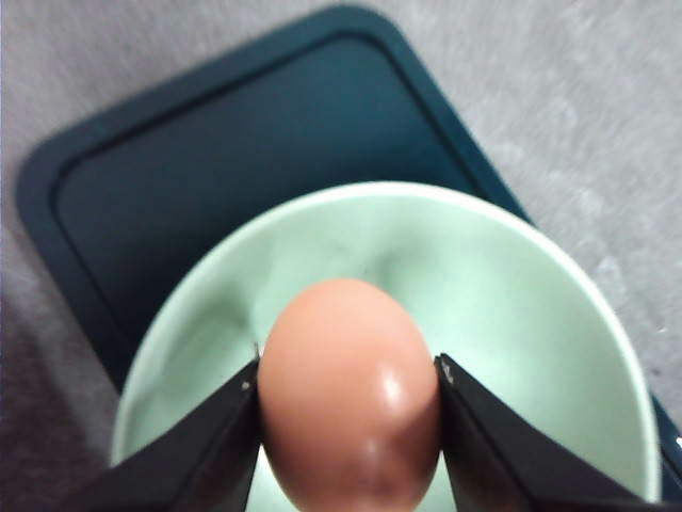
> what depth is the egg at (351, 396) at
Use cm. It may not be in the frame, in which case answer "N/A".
9.7 centimetres
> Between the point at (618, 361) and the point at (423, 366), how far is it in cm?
6.2 centimetres
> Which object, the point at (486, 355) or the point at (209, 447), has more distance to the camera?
the point at (486, 355)
